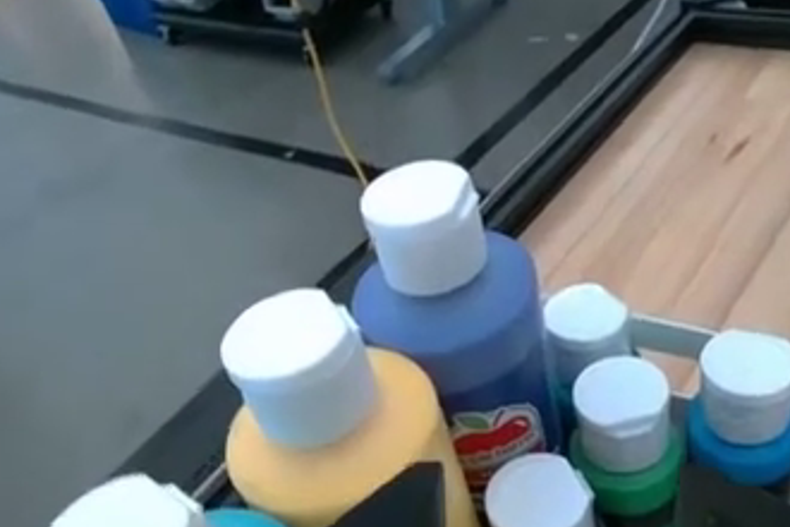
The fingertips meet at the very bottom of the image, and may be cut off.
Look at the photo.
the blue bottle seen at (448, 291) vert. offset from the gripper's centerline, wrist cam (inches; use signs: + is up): 0.3
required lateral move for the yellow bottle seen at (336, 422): left
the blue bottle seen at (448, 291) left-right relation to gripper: left
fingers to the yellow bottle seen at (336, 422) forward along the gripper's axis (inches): 2.0
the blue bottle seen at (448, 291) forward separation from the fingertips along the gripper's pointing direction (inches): 3.5
